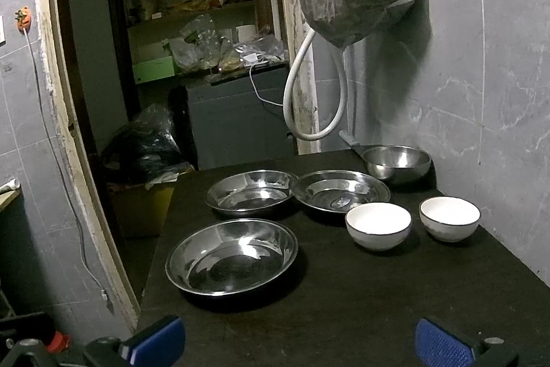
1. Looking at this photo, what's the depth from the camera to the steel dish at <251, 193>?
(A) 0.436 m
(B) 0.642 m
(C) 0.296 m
(B) 0.642 m
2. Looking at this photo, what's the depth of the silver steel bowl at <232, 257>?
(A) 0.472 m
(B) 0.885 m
(A) 0.472 m
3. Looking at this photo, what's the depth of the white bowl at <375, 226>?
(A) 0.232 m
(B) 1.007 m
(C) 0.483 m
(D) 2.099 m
(C) 0.483 m
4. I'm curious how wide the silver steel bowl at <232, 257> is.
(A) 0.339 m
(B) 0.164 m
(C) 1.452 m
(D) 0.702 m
(B) 0.164 m
